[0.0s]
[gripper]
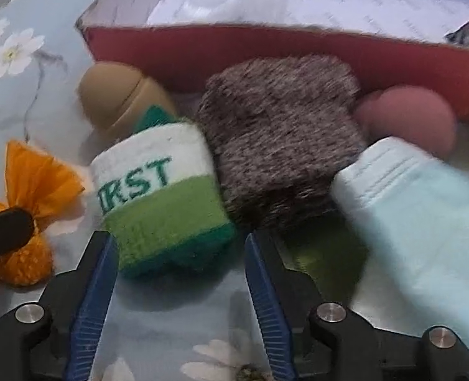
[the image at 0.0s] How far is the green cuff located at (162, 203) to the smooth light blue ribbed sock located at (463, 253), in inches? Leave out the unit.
4.0
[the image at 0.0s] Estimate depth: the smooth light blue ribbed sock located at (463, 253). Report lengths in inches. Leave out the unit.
3.9
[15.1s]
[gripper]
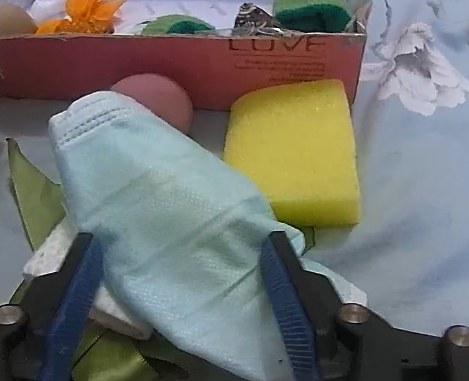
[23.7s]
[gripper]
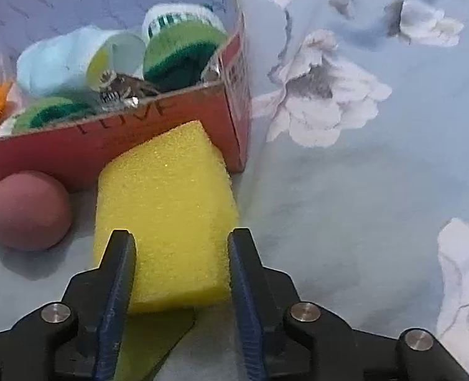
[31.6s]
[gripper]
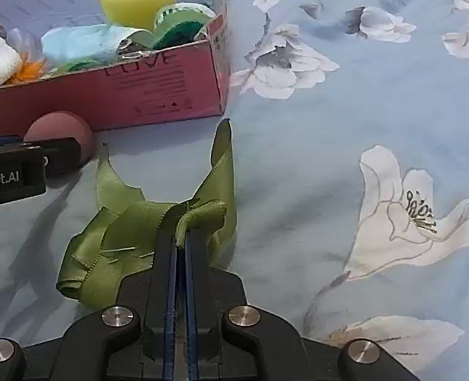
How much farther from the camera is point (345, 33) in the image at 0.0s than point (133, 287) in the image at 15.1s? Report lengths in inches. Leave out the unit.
1.3
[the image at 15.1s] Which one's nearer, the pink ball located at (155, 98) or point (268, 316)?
point (268, 316)
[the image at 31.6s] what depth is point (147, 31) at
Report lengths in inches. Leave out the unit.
9.9
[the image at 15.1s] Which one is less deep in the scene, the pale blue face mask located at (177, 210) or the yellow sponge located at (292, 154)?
pale blue face mask
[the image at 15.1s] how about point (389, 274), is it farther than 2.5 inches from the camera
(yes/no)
Yes.
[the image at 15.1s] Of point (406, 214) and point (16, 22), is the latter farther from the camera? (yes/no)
Yes.
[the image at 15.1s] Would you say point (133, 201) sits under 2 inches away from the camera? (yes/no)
No.
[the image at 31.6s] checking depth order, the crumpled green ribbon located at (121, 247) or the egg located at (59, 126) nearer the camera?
crumpled green ribbon
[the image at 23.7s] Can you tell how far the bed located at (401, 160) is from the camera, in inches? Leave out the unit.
6.0
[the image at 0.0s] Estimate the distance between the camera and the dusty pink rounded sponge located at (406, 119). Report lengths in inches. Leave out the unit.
5.6
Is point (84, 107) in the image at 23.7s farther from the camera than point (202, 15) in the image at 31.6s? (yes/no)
No.
